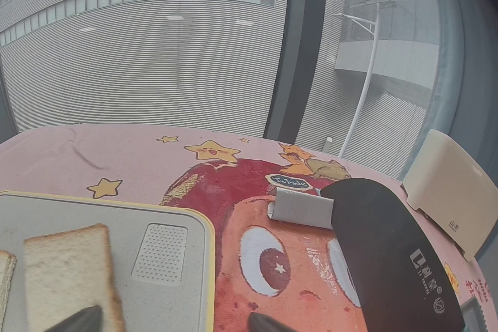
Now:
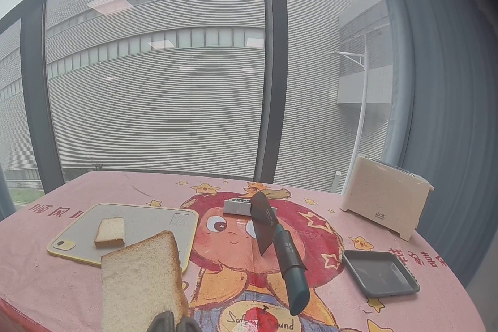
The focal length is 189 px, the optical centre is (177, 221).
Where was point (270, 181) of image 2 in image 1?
[291, 144]
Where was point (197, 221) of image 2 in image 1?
[215, 251]
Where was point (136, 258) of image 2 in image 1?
moved
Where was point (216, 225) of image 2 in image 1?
[266, 265]
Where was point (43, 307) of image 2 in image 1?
out of view
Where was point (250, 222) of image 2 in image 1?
[334, 248]
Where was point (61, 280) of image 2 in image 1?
out of view
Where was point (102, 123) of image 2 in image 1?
[60, 66]
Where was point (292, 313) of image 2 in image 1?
out of view
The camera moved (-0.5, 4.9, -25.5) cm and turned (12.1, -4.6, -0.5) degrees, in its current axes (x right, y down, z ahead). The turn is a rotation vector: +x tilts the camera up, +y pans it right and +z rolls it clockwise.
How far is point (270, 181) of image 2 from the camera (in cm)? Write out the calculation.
In image 1: (291, 144)
Lens distortion: too large to triangulate
Depth ≈ 81.0 cm
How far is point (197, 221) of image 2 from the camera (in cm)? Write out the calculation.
In image 1: (215, 251)
Lens distortion: small
Corrected for the turn = (215, 251) rotated by (-12.1, 4.6, 0.5) degrees = (233, 296)
Disparity in y = 296 - 221 = 75 px
Pixels from centre = 296 - 221 = 75 px
Depth = (focal length × move down - pixels from centre × move ahead) / disparity = (189 × 4.9 - 75 × (-25.5)) / 75 = (926.1 - (-1912.5)) / 75 = 2838.6 / 75 = 37.8 cm
